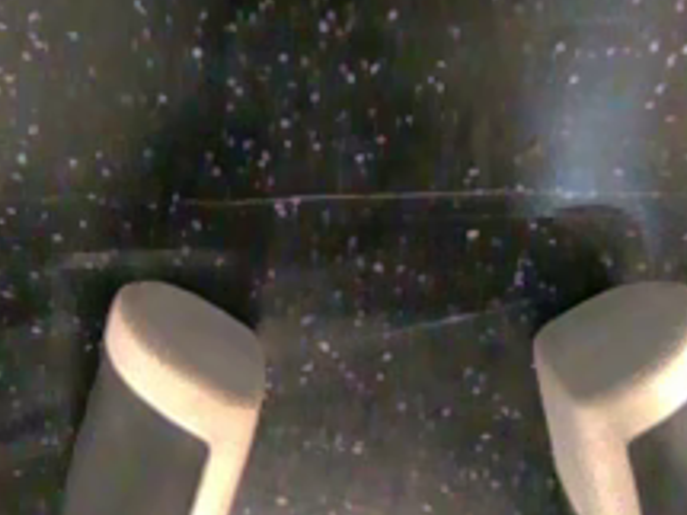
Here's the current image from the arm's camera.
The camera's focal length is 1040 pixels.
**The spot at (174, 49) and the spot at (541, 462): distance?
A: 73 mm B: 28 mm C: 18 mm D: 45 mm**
D

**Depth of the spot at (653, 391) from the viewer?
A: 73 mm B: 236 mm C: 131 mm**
A

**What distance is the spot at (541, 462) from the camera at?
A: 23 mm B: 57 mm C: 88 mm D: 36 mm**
C

